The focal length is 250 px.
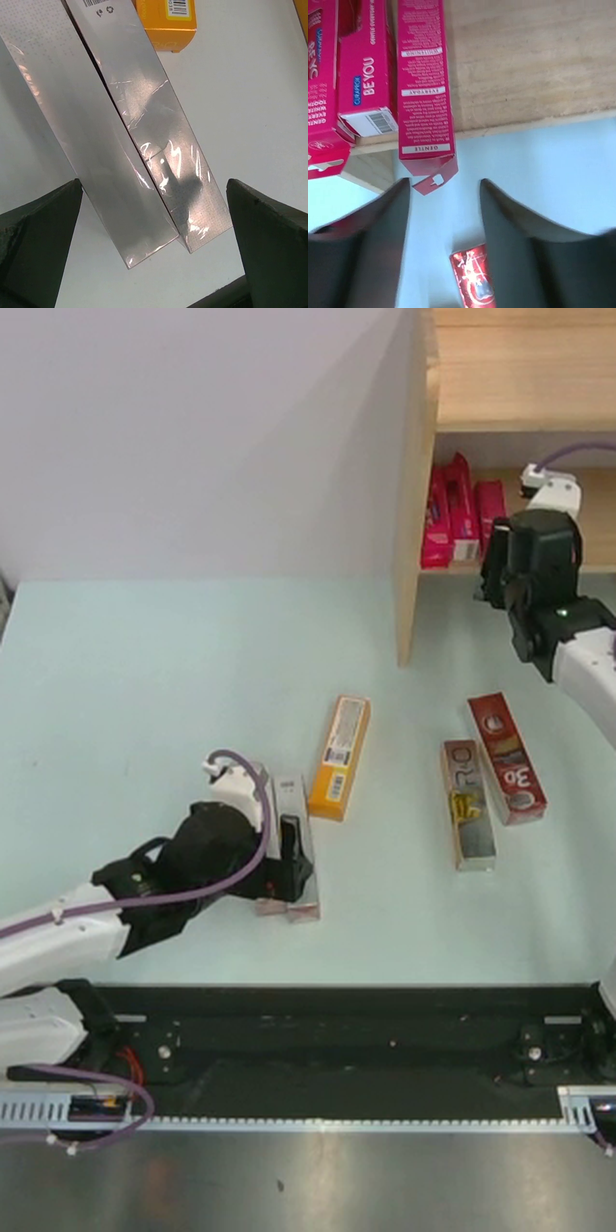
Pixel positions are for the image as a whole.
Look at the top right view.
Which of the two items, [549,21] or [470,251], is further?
[470,251]

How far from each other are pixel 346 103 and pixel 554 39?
0.537ft

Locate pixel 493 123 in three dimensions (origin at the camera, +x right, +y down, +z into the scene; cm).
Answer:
(2.2, -2.2, 18.3)

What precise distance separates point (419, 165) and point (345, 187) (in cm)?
30.6

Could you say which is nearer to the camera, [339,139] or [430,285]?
[339,139]

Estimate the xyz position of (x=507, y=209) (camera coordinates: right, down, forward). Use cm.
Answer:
(1.7, 2.1, 9.7)

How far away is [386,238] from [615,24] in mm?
231

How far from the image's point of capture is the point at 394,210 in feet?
0.320

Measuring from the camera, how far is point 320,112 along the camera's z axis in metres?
0.152

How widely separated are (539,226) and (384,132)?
0.427ft

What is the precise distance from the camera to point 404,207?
99 mm

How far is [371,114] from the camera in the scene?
0.152 m

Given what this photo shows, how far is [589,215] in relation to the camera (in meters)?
0.364

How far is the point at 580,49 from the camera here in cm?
19.7

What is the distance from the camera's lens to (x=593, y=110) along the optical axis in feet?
0.594

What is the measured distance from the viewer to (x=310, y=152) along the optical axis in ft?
0.557

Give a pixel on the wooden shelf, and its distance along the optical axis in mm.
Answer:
[546,58], 196 mm

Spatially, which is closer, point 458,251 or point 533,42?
point 533,42
